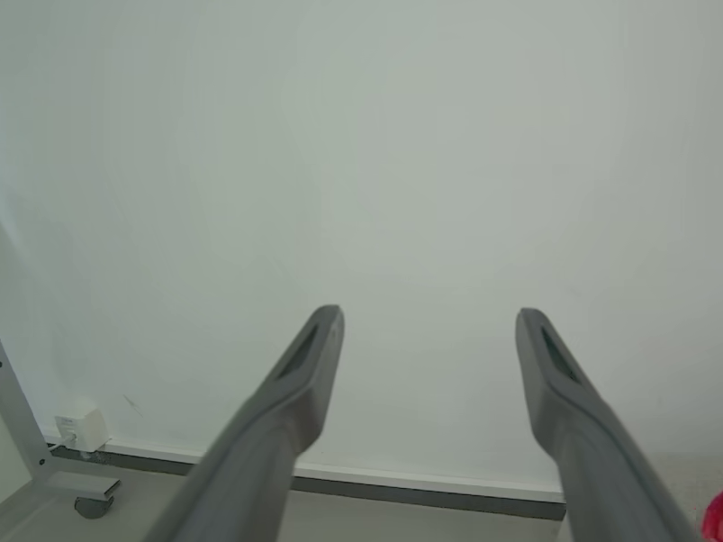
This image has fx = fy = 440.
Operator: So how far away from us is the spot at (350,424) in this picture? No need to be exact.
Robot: 797 mm
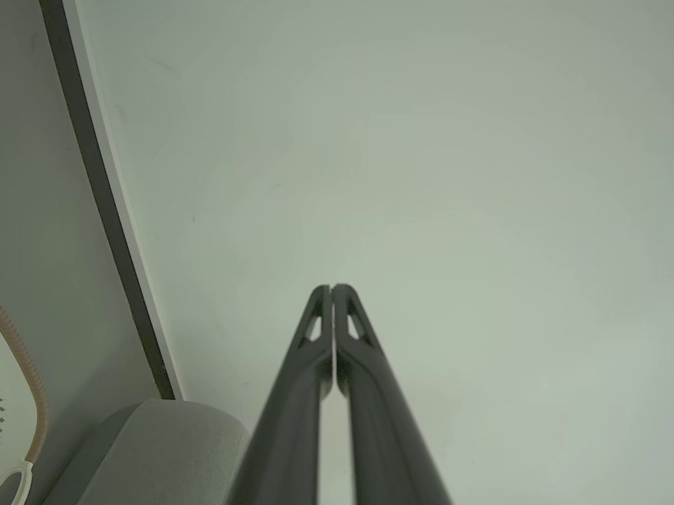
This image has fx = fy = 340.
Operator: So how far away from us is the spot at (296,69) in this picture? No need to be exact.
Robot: 572 mm
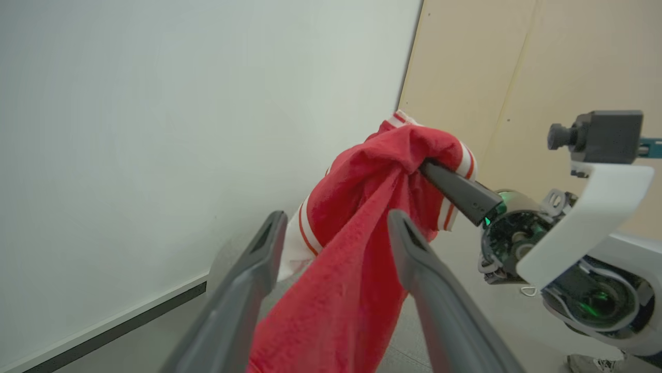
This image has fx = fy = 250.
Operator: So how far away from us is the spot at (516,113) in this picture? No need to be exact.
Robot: 1238 mm
